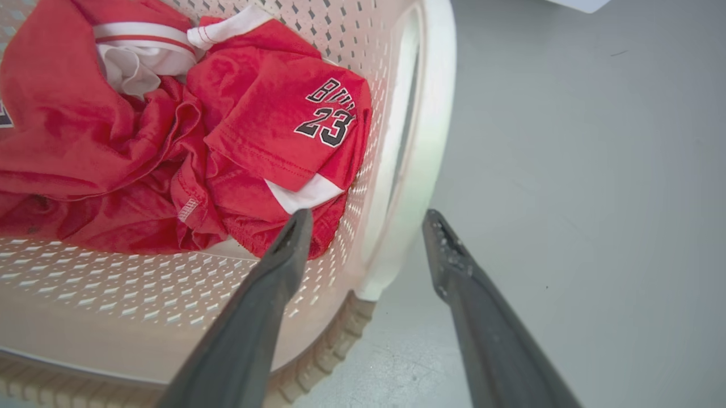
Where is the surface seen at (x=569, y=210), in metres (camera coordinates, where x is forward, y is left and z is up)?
(0.277, -0.212, -0.011)

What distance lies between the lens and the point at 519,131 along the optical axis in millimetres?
274

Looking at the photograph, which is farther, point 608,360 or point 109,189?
point 608,360

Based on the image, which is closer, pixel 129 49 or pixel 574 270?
pixel 129 49

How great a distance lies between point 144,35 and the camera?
0.203 m

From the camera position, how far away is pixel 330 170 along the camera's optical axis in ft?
0.696

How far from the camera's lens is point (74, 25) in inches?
7.08

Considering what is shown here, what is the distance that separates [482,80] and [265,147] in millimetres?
218

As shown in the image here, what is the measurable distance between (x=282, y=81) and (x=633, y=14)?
0.379 meters

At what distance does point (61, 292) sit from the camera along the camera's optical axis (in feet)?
0.525

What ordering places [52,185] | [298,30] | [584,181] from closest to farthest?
[52,185], [298,30], [584,181]

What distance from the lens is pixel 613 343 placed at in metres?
0.277

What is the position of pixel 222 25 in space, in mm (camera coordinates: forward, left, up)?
(210, 106, 135)

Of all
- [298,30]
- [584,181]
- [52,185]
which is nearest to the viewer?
[52,185]

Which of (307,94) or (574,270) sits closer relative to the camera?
(307,94)

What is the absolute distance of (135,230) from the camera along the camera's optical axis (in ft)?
0.691

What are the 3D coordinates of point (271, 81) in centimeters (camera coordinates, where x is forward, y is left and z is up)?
(21.4, 6.9, 9.2)

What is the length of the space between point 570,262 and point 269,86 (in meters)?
0.328

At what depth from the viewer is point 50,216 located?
0.188 m

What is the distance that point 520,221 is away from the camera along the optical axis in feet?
0.899

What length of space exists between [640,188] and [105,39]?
0.500 metres

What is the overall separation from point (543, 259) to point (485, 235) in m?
0.066

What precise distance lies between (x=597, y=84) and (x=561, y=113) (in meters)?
0.054
